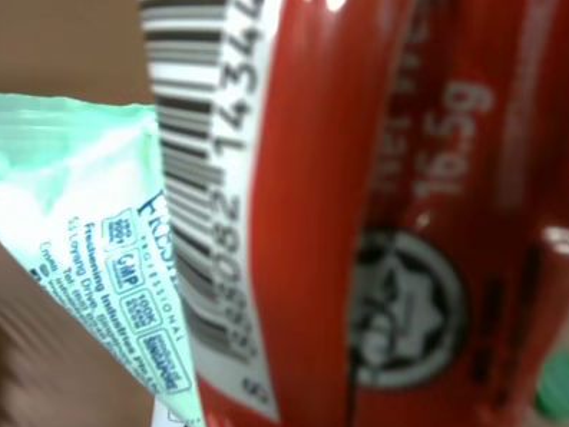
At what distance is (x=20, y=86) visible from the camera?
58.0 cm

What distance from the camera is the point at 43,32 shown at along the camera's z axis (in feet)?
1.697

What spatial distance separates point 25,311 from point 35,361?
0.053 metres

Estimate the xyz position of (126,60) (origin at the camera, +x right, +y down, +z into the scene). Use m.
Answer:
(-0.183, -0.179, 0.568)

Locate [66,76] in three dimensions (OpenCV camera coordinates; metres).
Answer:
(-0.254, -0.161, 0.576)

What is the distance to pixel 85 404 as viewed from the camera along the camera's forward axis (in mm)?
458

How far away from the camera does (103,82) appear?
1.949 feet

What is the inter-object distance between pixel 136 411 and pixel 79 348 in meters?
0.086

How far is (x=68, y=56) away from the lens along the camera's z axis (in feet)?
1.806

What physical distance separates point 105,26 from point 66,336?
12.79 inches

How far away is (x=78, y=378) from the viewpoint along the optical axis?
46.8 centimetres

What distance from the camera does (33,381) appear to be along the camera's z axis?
466 millimetres

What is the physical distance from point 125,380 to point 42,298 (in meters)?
0.124

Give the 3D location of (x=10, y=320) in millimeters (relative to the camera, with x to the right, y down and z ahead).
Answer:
(-268, 105, 492)

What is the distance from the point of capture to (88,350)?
0.481 metres

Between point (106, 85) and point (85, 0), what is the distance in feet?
0.406

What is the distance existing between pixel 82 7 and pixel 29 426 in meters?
0.407

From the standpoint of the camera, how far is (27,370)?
47.1 cm
